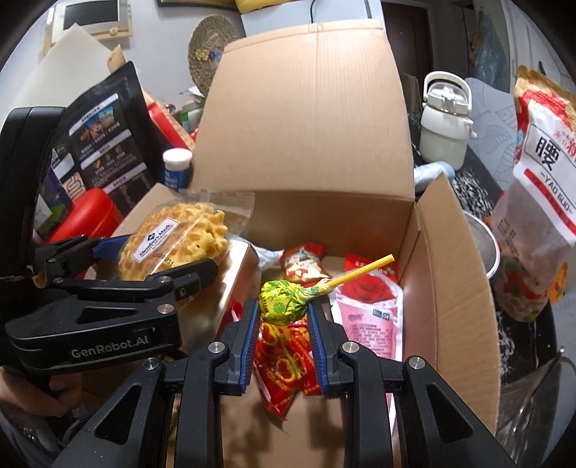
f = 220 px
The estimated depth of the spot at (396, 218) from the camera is 17.6 cm.
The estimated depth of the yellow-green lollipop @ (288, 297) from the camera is 11.3 cm.
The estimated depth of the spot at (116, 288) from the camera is 7.8 cm.
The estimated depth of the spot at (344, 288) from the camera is 17.6 cm.
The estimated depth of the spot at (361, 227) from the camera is 19.6 cm.
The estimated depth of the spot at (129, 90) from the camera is 16.1 cm.
